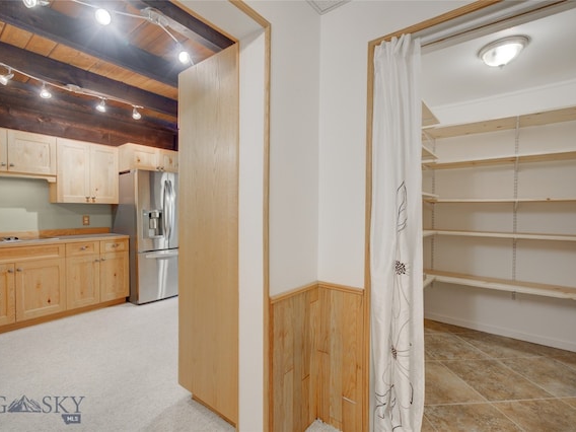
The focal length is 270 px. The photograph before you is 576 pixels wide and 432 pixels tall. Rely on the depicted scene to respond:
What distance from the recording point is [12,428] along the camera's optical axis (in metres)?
1.66

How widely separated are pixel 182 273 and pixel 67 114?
11.1ft

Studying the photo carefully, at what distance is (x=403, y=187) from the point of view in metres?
1.47

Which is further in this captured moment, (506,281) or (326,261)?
(506,281)

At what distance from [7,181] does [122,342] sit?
8.17 ft

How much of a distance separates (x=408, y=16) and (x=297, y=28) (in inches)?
23.5

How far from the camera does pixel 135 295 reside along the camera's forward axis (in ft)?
12.6

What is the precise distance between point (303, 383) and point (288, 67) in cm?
186

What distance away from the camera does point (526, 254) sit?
290 centimetres

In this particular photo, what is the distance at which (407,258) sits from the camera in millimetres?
1465

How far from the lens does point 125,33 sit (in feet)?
8.03

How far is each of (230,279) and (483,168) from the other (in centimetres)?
316

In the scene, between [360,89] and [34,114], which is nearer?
[360,89]

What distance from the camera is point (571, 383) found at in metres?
2.16

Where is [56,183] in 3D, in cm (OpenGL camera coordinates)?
(-300, 43, -347)

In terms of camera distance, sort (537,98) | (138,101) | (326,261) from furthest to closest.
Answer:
(138,101), (537,98), (326,261)

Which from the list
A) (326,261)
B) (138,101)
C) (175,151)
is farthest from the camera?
(175,151)

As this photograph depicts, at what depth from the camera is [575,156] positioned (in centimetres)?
264

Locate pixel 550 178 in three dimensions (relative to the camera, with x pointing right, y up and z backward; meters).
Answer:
(2.73, 0.39, -2.83)

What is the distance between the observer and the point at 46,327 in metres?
3.10

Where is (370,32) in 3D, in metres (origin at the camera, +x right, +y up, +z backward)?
(0.47, 1.05, -1.55)

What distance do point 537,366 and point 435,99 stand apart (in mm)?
2881

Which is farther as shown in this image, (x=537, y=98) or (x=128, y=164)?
(x=128, y=164)
